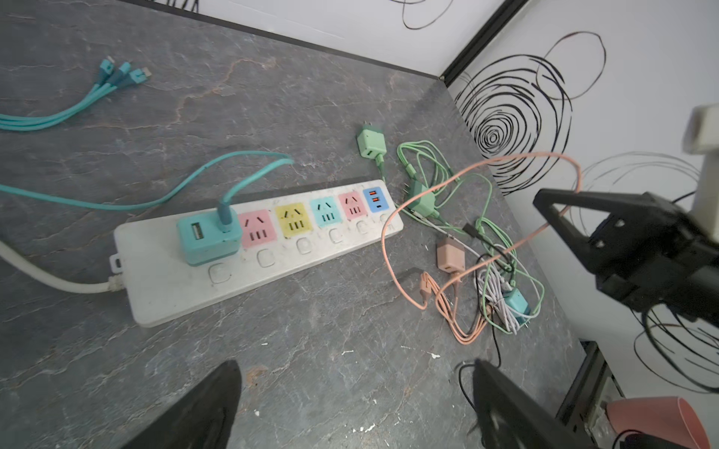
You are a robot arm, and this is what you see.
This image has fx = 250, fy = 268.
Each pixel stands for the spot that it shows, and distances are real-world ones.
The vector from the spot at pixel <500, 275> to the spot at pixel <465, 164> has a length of 25 centimeters.
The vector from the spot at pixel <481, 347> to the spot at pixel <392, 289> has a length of 18 centimeters.
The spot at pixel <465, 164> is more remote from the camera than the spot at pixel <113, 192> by 35 centimeters.
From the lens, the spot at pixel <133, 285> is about 19 centimeters away.
